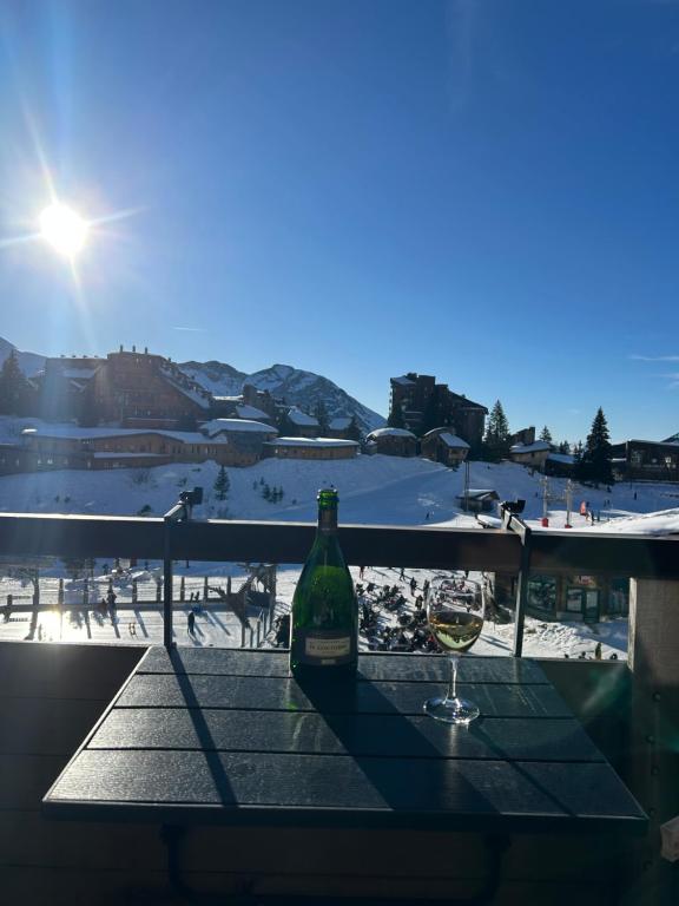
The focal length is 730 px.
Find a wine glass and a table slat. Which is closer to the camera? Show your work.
Wine glass: pixel (454, 642), depth ≈ 106.7 cm
Table slat: pixel (343, 783), depth ≈ 86.8 cm
Compare the depths: 86.8 < 106.7
Closer: table slat
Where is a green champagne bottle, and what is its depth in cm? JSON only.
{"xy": [323, 604], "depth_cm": 118.1}
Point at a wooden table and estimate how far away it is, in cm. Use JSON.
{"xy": [341, 752], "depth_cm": 93.1}
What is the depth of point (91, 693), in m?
1.423
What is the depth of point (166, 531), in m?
1.399
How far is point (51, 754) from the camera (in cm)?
139.0
